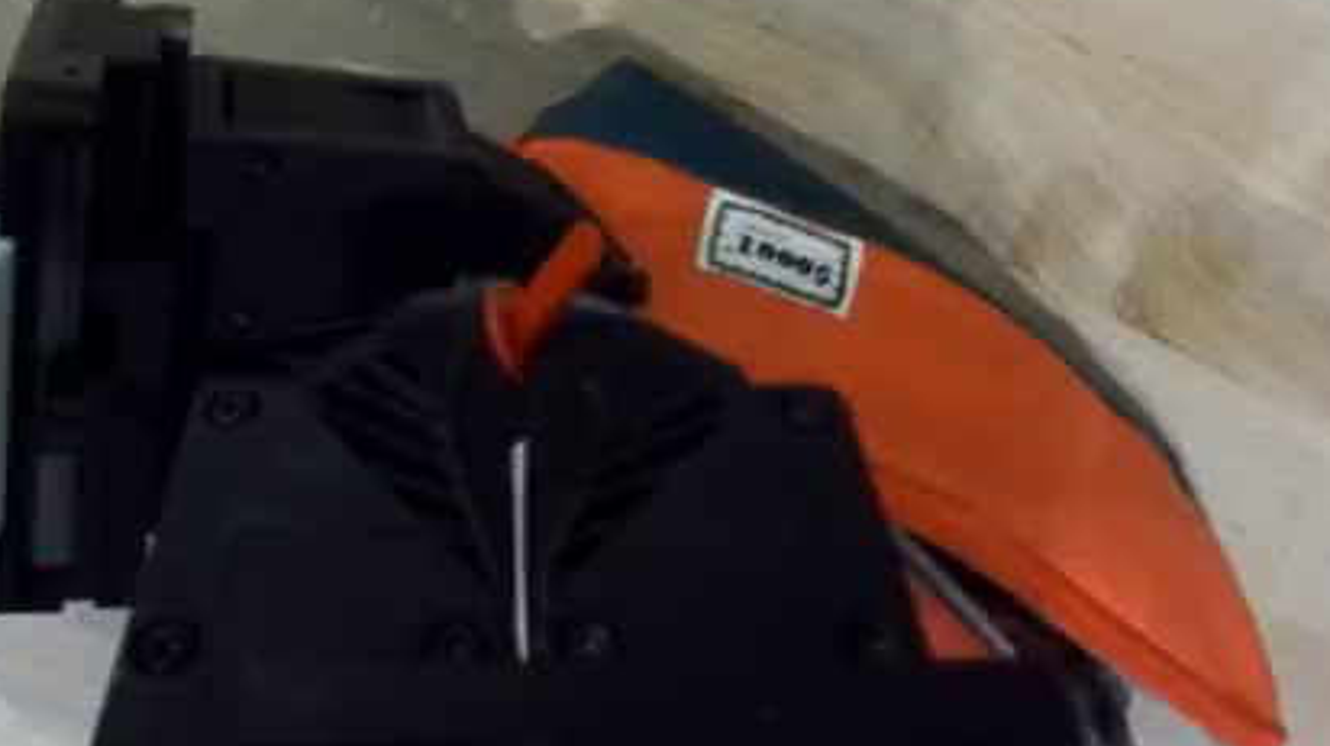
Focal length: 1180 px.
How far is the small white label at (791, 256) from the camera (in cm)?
23.3
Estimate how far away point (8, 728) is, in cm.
41.2
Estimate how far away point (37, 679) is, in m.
0.402
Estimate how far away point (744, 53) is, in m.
0.295
